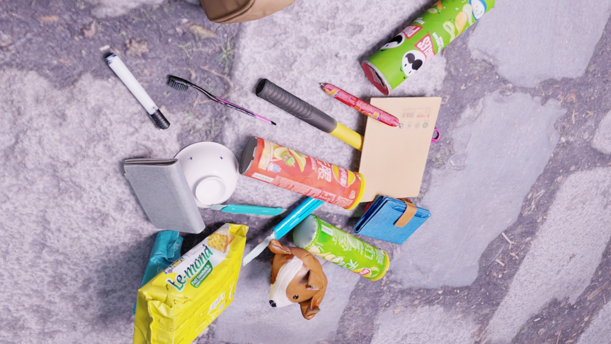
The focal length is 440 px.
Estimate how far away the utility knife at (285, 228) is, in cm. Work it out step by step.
Opposite edges: (242, 261), (316, 198)
Physical size across the line of sight ≈ 18.0 cm
Apparent size = √((316 - 242)² + (261 - 198)²) = 97 px
Depth = focal length × physical size / apparent size = 440 × 18.0 / 97 = 81.6 cm
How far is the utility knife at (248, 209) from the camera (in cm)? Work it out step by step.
Opposite edges: (210, 206), (284, 211)
Physical size across the line of sight ≈ 12.9 cm
Apparent size = √((284 - 210)² + (211 - 206)²) = 74 px
Depth = focal length × physical size / apparent size = 440 × 12.9 / 74 = 76.7 cm
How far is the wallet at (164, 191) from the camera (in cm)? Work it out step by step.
Opposite edges: (124, 161), (202, 230)
Physical size across the line of sight ≈ 16.5 cm
Apparent size = √((202 - 124)² + (230 - 161)²) = 104 px
Depth = focal length × physical size / apparent size = 440 × 16.5 / 104 = 69.8 cm
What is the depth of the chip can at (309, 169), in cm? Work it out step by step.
Opposite edges: (242, 153), (362, 193)
Physical size across the line of sight ≈ 21.9 cm
Apparent size = √((362 - 242)² + (193 - 153)²) = 126 px
Depth = focal length × physical size / apparent size = 440 × 21.9 / 126 = 76.5 cm
